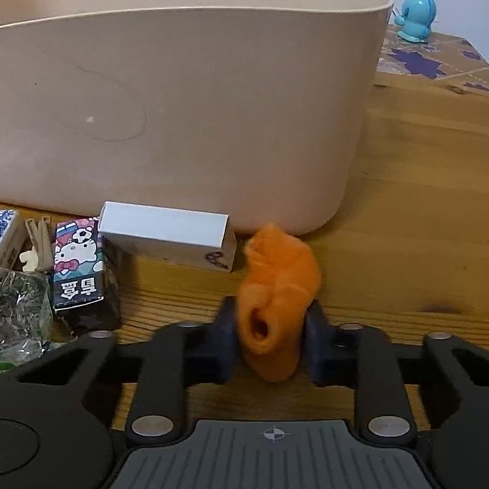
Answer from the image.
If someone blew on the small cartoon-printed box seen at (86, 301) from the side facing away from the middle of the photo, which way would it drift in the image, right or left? right
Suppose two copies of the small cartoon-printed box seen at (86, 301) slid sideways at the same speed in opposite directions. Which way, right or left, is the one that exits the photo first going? left
